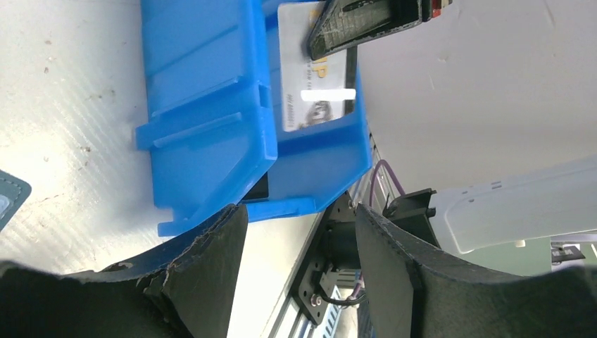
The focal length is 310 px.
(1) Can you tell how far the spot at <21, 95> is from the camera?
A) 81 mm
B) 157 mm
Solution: B
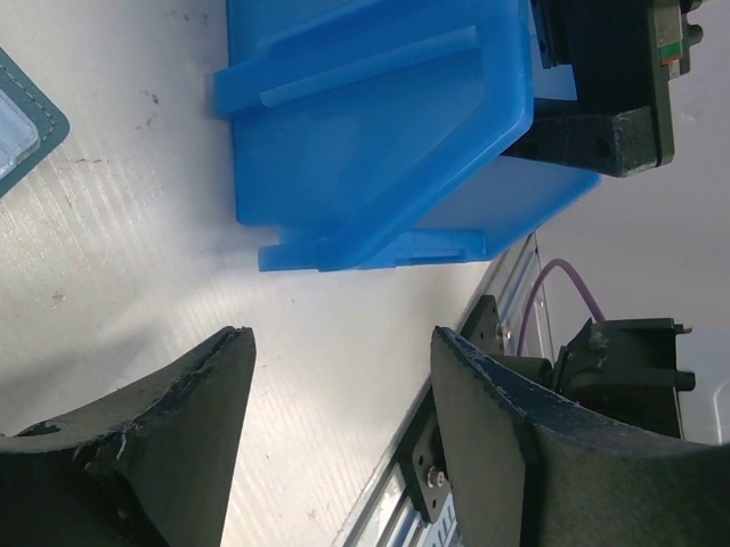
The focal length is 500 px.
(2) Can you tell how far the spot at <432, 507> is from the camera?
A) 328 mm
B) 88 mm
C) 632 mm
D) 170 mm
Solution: A
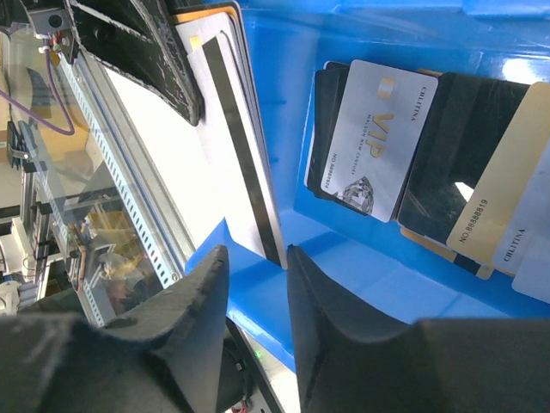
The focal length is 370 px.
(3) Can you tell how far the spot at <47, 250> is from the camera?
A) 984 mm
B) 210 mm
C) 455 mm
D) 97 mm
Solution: A
